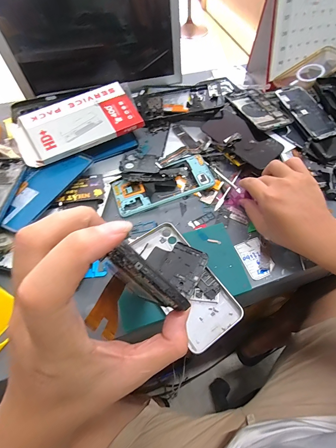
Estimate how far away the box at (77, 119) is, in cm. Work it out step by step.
Endpoints: (17, 146), (133, 101)
Physical size ≈ 21.2 cm
Size in pixels = √((133 − 17)² + (146 − 101)²) = 124 px
Focal length ≈ 250 px
Depth = focal length × physical size / size in pixels = 250 × 21.2 / 124 = 42.7 cm
